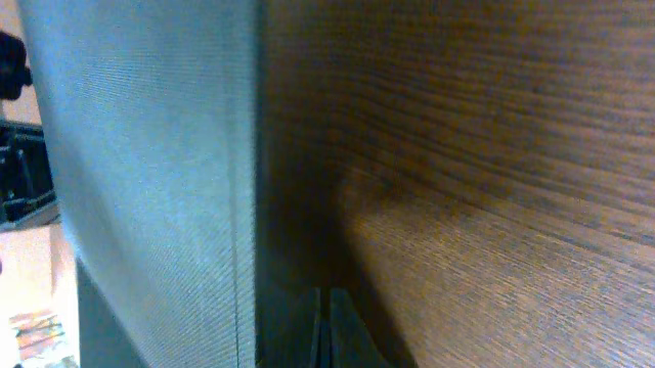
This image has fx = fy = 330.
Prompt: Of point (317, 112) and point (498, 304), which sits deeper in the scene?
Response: point (317, 112)

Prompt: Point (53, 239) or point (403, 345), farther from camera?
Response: point (53, 239)

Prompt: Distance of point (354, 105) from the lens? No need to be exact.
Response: 157 millimeters

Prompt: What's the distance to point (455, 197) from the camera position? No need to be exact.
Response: 127 millimeters

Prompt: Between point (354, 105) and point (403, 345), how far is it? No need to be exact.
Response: 111 millimeters

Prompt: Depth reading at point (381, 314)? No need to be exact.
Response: 153 millimeters

